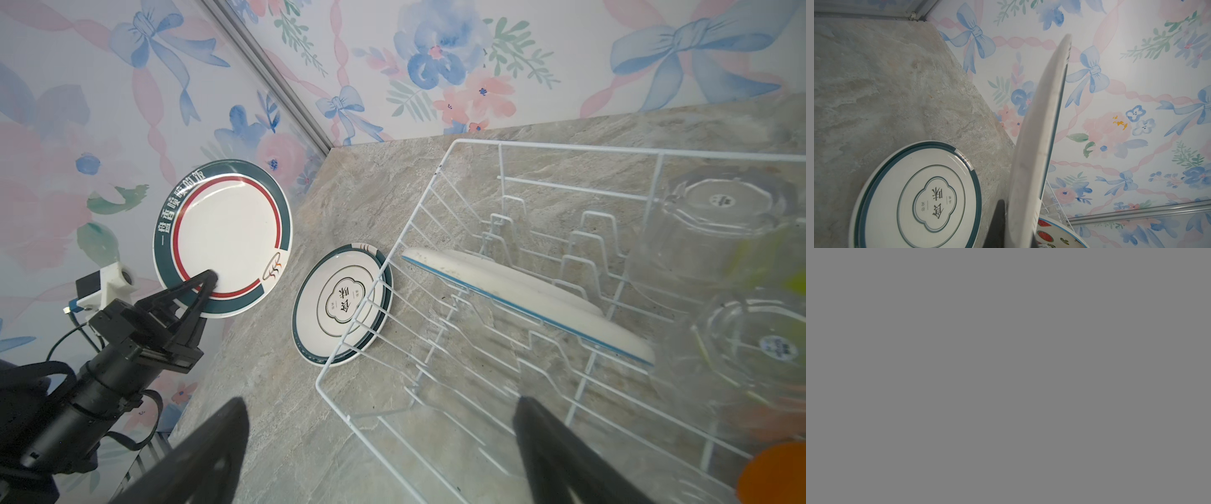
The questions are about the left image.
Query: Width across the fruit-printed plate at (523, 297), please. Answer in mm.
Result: 23
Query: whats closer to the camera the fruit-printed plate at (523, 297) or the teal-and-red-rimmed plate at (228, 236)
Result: fruit-printed plate
